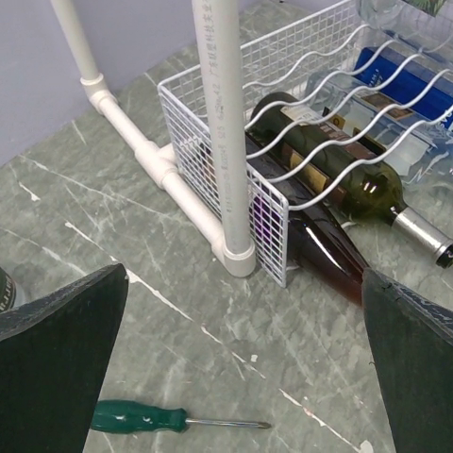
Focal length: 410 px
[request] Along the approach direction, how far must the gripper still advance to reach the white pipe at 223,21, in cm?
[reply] 15 cm.
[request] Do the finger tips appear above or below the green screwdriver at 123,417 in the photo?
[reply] Above.
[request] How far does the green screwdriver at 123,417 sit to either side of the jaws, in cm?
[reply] Left: 11 cm.
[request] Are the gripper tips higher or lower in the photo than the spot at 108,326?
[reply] Higher.
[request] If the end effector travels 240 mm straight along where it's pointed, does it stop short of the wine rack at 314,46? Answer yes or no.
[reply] Yes.
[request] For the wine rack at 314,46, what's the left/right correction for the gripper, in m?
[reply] Right: 0.07 m.
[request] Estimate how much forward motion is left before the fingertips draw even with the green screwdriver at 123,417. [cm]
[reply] 1 cm.
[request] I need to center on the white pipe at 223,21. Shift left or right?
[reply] Left.
